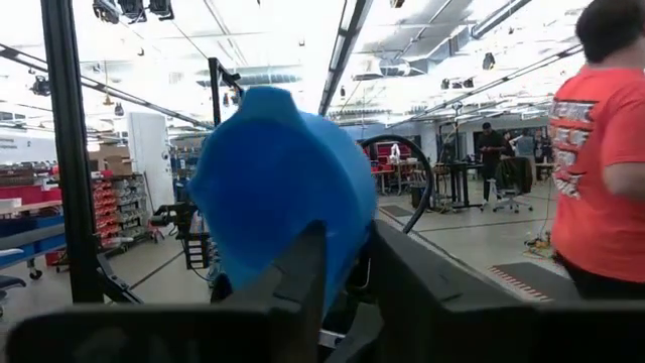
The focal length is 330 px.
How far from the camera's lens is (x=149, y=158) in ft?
17.417

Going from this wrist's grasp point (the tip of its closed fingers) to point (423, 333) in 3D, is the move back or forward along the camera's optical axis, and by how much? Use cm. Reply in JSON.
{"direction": "back", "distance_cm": 4.0}

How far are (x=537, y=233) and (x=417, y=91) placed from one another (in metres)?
2.996

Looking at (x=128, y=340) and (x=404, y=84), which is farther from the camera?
(x=404, y=84)

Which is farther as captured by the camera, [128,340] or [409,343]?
[409,343]

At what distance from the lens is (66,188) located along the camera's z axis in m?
0.531

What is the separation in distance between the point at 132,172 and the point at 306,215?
19.199ft

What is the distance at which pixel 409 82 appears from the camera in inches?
229.40

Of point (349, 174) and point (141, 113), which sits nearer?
point (349, 174)

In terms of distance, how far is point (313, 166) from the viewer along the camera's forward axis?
0.355ft

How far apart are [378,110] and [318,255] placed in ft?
19.977

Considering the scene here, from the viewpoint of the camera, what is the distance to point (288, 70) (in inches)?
213.87

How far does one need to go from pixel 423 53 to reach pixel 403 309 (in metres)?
6.232

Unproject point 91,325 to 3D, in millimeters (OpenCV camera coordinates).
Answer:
(-24, 15, 34)

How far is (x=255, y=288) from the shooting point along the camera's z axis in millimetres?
62

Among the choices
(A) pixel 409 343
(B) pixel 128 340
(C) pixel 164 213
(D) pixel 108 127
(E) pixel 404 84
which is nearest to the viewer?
(B) pixel 128 340

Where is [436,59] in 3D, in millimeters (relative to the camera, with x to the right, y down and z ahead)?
(1995, -2059, 5576)

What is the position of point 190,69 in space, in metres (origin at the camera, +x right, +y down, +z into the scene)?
(-2.046, -1.772, 5.188)

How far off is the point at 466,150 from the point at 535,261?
3037 millimetres

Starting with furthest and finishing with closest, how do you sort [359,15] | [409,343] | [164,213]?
[359,15], [164,213], [409,343]

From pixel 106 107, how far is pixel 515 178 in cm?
685.8

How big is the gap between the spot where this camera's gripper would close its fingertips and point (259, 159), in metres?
0.041

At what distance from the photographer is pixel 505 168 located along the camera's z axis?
5812mm

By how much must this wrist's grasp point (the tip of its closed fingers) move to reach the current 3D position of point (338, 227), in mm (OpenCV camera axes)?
(-5, -3, 0)

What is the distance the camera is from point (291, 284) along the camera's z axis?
6.4cm

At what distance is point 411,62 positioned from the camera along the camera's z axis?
573.3 cm

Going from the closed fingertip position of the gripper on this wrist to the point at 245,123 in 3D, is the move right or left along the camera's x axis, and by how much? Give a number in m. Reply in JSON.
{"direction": "left", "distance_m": 0.034}
